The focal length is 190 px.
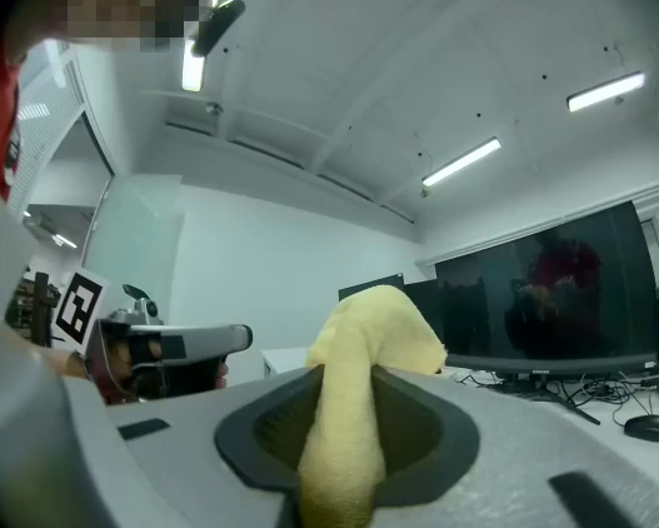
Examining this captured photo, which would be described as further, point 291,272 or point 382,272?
point 382,272

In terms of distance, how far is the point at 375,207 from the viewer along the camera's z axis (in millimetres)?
3862

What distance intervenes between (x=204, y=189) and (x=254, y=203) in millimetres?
693

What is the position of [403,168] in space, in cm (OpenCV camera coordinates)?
(131.2, -176.0, 308.9)

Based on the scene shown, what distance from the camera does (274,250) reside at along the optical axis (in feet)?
7.844

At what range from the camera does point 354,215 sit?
343.9cm

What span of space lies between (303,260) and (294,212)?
0.780m

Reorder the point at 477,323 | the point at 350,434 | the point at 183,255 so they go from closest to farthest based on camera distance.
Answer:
the point at 350,434 → the point at 477,323 → the point at 183,255

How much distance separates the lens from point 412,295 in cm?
106.7

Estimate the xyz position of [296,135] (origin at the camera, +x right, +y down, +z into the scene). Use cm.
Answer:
(-54.3, -203.4, 269.9)

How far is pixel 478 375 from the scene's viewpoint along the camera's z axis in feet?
1.863

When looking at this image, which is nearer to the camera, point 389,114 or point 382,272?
point 389,114

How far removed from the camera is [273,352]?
56.69 inches

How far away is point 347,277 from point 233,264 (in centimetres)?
157.0

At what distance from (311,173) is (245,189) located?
4.003 feet

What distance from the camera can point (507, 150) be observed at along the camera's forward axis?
2045mm

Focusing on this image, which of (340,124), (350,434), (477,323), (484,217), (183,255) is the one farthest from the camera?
(484,217)

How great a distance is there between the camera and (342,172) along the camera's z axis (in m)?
3.376

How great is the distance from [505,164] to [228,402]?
422.3 cm

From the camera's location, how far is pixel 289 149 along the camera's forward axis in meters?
2.992

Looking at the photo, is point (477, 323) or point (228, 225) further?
point (228, 225)

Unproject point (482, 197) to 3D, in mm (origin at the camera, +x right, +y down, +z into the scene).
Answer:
(2930, -1347, 2910)

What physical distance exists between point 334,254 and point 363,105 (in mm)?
2053
